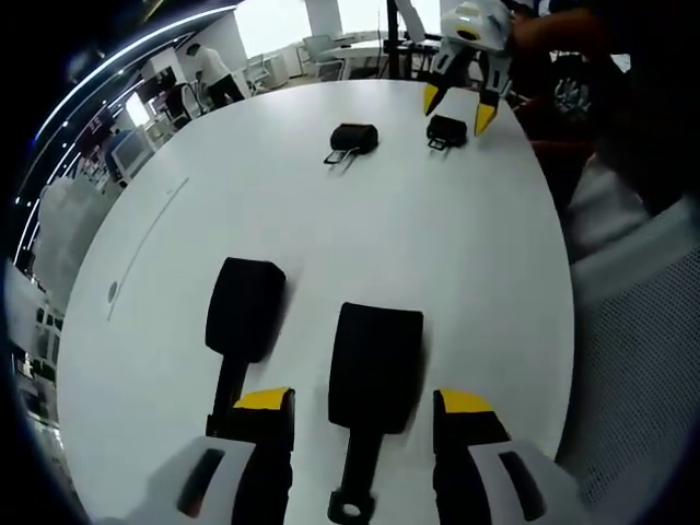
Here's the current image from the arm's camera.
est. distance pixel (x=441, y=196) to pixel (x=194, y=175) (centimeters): 39.4
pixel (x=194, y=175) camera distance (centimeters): 29.6
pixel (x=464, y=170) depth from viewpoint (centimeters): 22.4
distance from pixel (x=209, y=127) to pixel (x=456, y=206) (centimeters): 64.6
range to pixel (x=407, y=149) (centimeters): 24.8
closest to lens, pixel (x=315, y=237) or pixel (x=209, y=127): pixel (x=315, y=237)
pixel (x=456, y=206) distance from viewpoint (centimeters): 20.0
